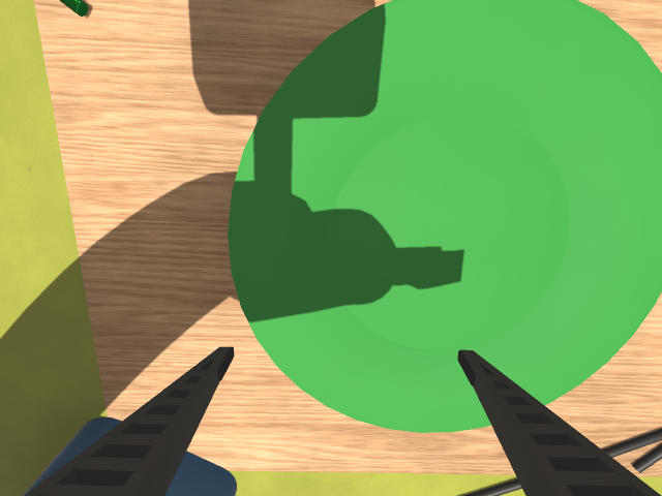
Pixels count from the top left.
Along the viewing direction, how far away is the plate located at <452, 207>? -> Roughly 168mm
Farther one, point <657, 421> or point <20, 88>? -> Point <657, 421>
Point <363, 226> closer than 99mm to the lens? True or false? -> False
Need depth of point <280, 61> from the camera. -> Roughly 150mm
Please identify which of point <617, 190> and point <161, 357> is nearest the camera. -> Point <617, 190>
